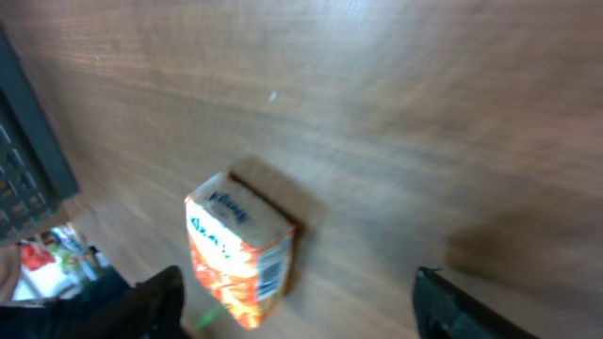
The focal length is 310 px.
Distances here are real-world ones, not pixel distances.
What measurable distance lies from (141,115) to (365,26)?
0.170 m

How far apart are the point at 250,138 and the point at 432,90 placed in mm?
81

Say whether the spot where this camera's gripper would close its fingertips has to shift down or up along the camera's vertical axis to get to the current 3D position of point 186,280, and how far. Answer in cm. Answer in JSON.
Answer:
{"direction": "down", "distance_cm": 7.6}

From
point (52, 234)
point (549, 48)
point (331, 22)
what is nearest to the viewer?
point (549, 48)

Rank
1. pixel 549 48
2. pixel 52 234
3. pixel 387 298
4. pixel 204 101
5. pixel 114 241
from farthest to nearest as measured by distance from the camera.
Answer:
1. pixel 52 234
2. pixel 114 241
3. pixel 204 101
4. pixel 387 298
5. pixel 549 48

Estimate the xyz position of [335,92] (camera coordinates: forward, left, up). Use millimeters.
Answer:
(97, -12, 24)

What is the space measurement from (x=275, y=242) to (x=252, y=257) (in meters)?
0.012

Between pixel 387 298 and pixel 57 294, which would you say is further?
pixel 57 294

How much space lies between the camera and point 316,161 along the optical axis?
0.379 ft

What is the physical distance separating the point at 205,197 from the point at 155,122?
8.0cm

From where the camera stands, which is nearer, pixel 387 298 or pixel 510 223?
pixel 510 223

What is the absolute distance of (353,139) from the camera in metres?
0.100

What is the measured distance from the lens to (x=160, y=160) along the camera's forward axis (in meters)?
0.213

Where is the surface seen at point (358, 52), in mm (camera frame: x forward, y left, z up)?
(86, -17, 33)

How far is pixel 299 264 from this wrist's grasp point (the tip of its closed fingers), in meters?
0.061

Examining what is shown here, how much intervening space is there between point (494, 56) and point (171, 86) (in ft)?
0.481

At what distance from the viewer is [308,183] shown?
12.4 centimetres

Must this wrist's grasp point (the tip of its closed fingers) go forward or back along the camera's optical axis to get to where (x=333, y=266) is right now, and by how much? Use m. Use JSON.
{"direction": "forward", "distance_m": 0.042}

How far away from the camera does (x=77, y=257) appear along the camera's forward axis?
6.020 feet

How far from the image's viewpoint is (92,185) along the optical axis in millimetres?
396

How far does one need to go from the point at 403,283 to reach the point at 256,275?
0.063 m

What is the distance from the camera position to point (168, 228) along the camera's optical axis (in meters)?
0.267

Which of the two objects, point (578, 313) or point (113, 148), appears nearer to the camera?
point (578, 313)

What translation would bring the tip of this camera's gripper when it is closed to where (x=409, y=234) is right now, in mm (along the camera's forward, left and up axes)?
(7, -37, 13)

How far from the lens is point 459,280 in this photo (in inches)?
3.82

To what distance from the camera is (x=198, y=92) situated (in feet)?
0.482

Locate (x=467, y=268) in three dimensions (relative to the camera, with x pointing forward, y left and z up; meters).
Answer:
(0.093, -0.052, -0.031)
